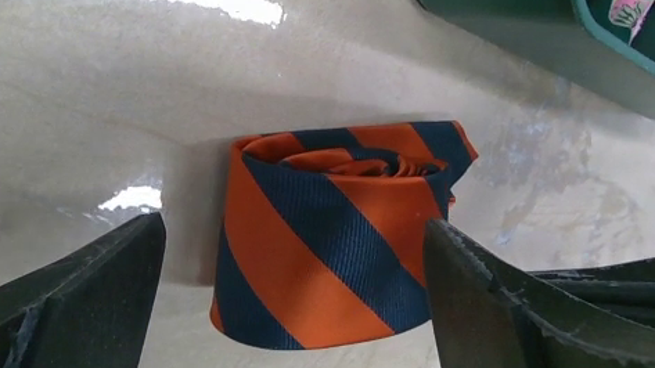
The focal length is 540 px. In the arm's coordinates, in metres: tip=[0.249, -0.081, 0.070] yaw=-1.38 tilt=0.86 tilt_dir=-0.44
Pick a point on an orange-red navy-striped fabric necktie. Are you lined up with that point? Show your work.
Orange-red navy-striped fabric necktie: at (328, 206)
Going straight down, the gripper lands at: (240, 197)
Gap right in the image ≈ 0.021 m
Gap up in the image ≈ -0.002 m
Image right, in the arm's axes = (cos(yaw), sin(yaw)) = (cos(-1.38), sin(-1.38)) = (0.190, -0.982)
Image up, in the arm's axes = (-sin(yaw), cos(yaw)) = (0.982, 0.190)
Move = gap right · image right + gap up · image up = 0.021 · (0.190, -0.982) + (-0.002) · (0.982, 0.190) = (0.002, -0.021) m
New position = tip + move = (0.249, -0.081) + (0.002, -0.021) = (0.251, -0.102) m
Length of the move = √(0.002² + (-0.021)²) = 0.021 m
Lined up (within 0.02 m)? 0.021 ≥ 0.02, so no
